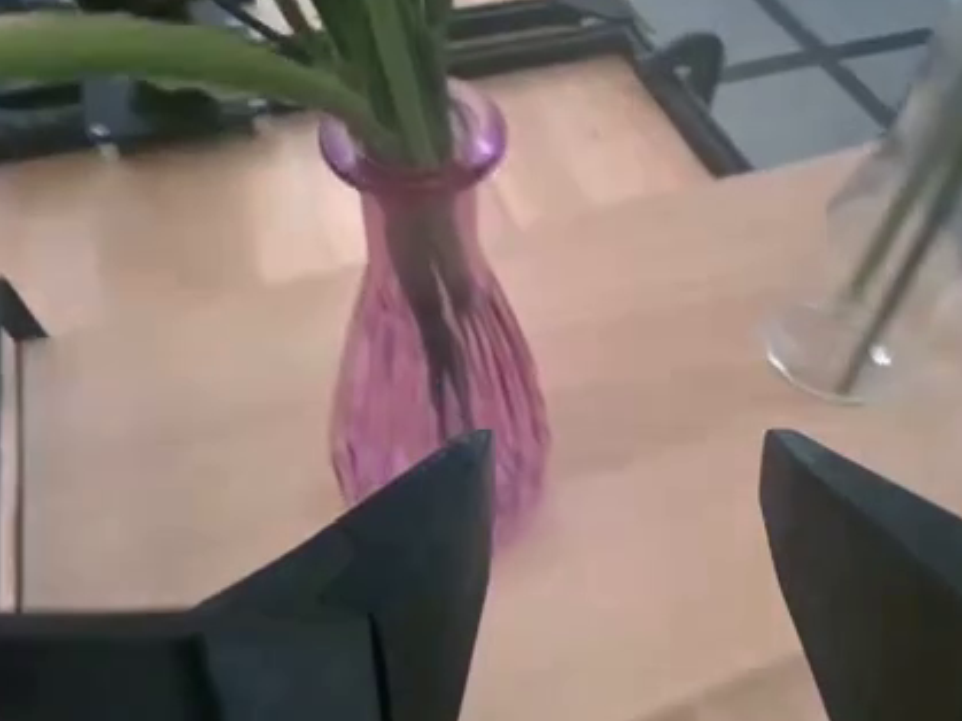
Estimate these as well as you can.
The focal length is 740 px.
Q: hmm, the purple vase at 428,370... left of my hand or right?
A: Left
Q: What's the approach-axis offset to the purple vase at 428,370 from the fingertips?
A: ~3.0 in
